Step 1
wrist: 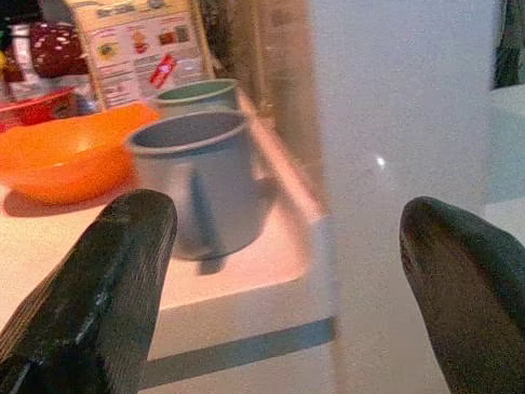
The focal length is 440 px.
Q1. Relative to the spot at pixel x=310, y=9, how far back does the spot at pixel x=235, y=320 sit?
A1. About 2.7in

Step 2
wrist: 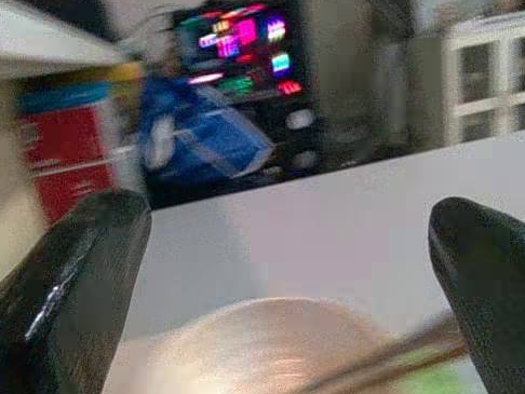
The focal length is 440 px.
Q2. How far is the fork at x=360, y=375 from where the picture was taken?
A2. About 9.7in

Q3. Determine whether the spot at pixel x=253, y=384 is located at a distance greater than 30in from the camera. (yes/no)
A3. No

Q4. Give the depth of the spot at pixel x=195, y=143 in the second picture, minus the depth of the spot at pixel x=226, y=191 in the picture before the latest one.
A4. 23.4in

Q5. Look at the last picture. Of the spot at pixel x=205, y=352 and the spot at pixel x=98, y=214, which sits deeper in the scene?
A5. The spot at pixel x=205, y=352

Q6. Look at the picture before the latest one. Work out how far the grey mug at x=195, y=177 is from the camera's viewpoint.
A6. About 10.2in

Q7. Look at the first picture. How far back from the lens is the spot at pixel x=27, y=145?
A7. About 18.7in

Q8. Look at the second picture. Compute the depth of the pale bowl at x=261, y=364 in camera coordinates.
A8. About 12.2in

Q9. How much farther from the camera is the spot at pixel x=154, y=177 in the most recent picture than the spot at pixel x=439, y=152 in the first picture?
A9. 24.4in

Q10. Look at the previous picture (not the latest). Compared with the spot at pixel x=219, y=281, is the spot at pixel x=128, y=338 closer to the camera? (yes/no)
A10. Yes

